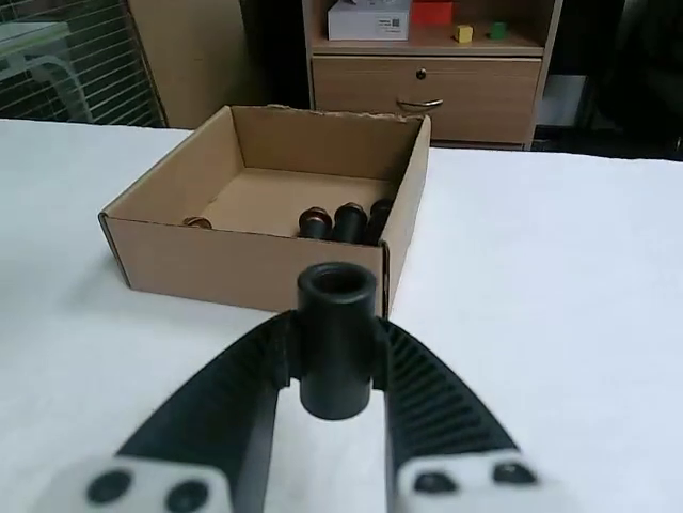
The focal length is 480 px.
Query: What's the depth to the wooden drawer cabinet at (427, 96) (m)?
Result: 1.169 meters.
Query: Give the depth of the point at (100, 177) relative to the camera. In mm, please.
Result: 397 millimeters.
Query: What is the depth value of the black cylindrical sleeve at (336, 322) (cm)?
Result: 11.1 centimeters.
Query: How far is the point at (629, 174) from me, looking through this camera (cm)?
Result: 37.8 centimeters.
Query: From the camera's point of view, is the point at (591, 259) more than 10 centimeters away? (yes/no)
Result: Yes.
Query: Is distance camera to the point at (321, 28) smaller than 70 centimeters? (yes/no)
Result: No.
